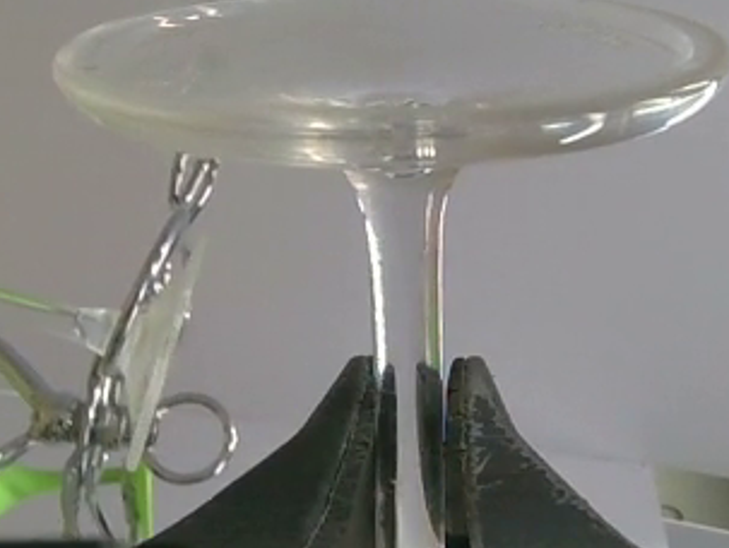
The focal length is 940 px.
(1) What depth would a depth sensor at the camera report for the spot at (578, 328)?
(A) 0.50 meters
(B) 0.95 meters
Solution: (B)
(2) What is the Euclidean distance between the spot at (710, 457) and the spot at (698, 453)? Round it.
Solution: 0.02 meters
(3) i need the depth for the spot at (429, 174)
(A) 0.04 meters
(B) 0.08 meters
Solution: (B)
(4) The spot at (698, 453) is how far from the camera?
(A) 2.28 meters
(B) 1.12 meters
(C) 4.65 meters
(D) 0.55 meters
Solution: (B)
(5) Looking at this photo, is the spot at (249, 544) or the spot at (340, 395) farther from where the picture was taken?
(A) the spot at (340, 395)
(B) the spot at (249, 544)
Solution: (A)
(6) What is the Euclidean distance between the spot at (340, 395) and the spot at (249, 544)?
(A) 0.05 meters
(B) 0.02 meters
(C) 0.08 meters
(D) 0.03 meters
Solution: (A)
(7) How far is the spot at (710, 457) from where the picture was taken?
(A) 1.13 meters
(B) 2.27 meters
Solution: (A)
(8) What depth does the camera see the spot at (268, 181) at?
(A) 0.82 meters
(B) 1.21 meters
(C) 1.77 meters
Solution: (A)
